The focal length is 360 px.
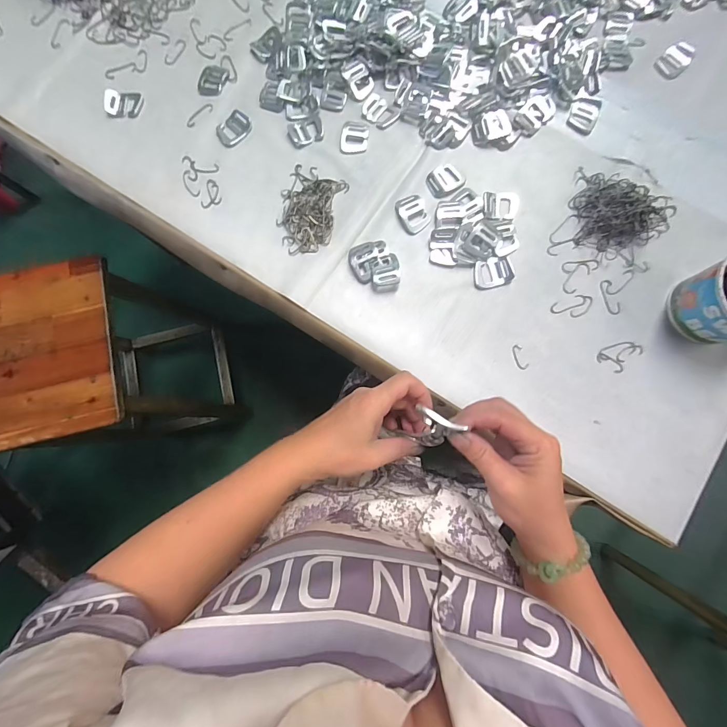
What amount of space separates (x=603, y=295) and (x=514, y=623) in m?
0.364

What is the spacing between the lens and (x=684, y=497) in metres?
0.387

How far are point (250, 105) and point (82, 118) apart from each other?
0.221 metres

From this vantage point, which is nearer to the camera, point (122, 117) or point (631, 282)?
point (631, 282)

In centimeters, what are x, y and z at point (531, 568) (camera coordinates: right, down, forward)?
(13.3, 16.0, 29.1)

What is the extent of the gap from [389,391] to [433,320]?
142 mm

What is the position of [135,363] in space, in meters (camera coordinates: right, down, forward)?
(-0.697, -0.006, 1.122)

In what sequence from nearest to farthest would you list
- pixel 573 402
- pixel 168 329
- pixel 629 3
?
pixel 573 402
pixel 629 3
pixel 168 329

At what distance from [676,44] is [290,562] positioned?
73.8 centimetres

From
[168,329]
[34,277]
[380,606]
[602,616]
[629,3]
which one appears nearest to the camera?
[380,606]

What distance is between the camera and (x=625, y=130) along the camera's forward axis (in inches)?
17.06

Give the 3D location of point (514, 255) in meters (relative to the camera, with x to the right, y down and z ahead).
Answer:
(0.181, -0.130, 0.417)

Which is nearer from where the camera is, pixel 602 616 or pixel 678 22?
pixel 602 616

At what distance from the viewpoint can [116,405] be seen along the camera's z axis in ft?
1.946

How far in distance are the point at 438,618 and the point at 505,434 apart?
132 millimetres

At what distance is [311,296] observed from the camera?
0.425 metres

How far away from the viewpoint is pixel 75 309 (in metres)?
0.618

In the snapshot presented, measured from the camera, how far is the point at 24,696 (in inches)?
7.25

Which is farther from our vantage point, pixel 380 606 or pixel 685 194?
pixel 685 194

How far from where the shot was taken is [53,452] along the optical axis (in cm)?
118.7

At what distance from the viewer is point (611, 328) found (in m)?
0.410

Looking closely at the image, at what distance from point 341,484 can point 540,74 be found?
0.564 m

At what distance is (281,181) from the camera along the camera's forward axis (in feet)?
1.456
